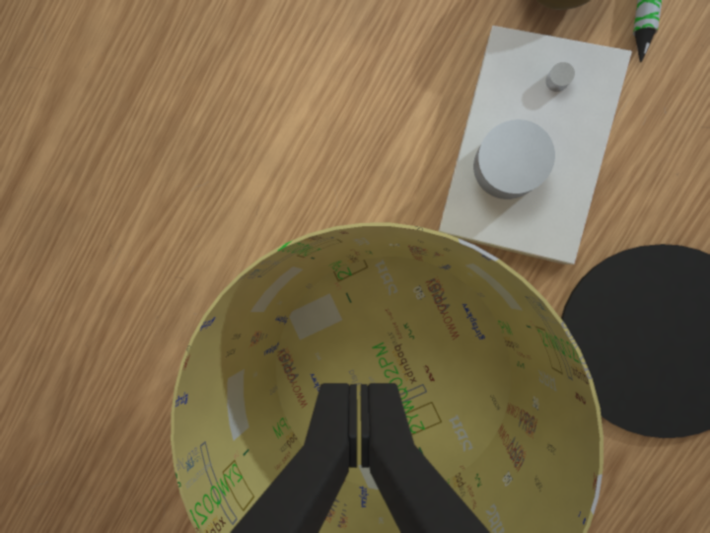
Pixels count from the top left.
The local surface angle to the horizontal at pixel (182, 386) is 89°.
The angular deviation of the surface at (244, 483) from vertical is 4°.
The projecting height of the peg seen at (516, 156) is 19 mm.
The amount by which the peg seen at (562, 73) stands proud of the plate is 8 mm.
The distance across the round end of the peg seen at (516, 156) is 33 mm.
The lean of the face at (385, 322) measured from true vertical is 90°.
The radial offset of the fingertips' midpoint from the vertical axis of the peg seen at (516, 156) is 103 mm.
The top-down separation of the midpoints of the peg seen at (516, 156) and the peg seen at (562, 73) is 46 mm.
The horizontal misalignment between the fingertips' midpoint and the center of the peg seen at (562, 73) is 149 mm.
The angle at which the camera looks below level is 83°.
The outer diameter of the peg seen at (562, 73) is 11 mm.
